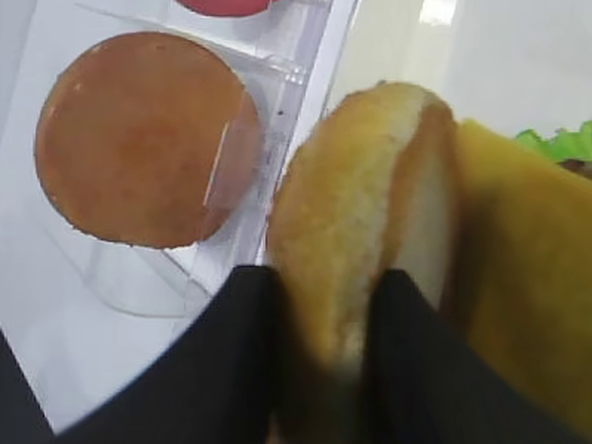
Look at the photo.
### Need depth of the spot at pixel column 143, row 380 from the camera. Give it in centimeters.
8.4

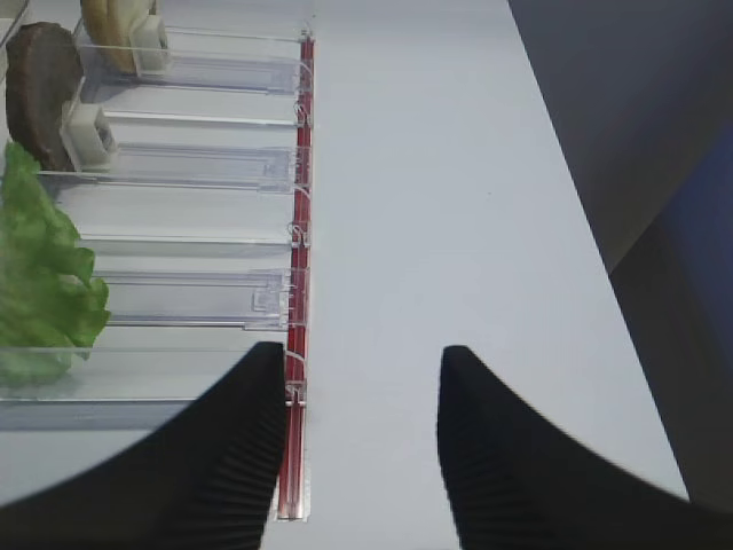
### Need depth of the spot at pixel column 102, row 390 from the camera. Give it in centimeters.
29.1

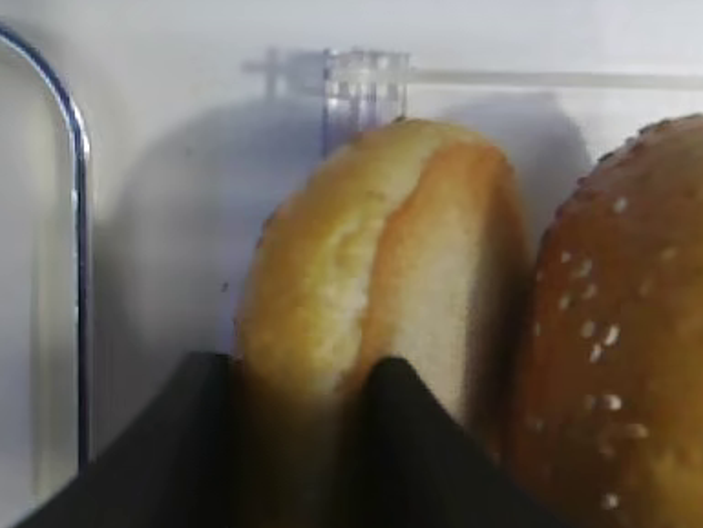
### Need depth of the spot at pixel column 119, row 194 from the camera. Give it in centimeters.
20.2

